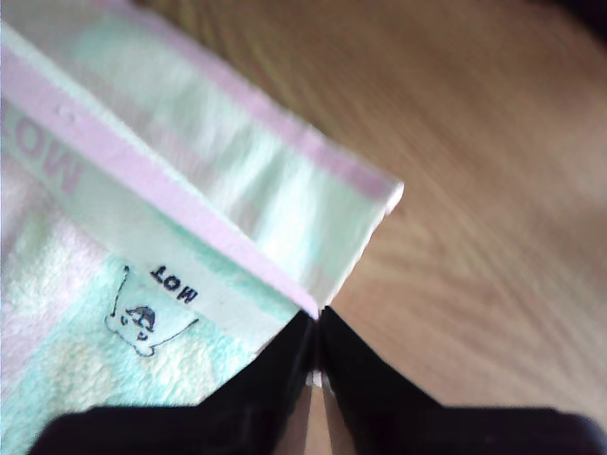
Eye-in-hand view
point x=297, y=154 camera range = 21.0 centimeters
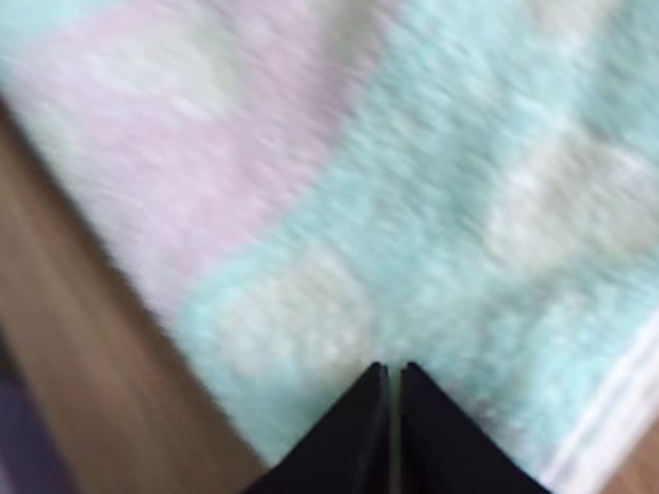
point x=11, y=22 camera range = 20.8 centimeters
